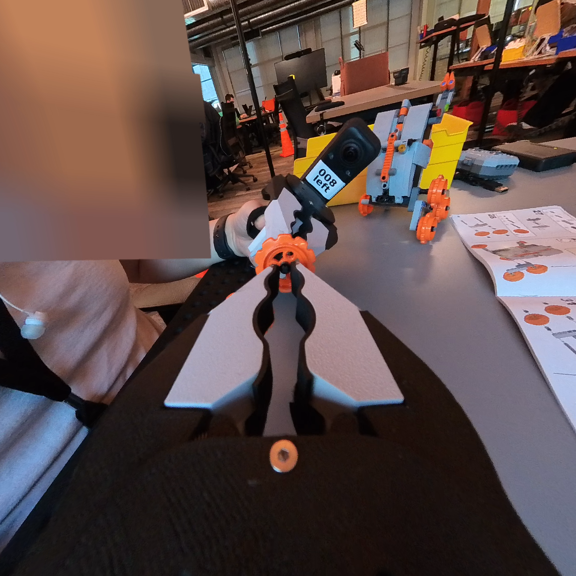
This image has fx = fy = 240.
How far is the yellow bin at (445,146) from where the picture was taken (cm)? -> 39.1
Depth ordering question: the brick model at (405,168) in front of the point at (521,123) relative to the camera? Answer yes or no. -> Yes.
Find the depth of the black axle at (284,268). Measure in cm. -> 14.9
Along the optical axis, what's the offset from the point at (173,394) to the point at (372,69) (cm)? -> 211.9
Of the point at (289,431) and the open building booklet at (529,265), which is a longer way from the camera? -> open building booklet at (529,265)
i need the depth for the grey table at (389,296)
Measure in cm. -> 26.4
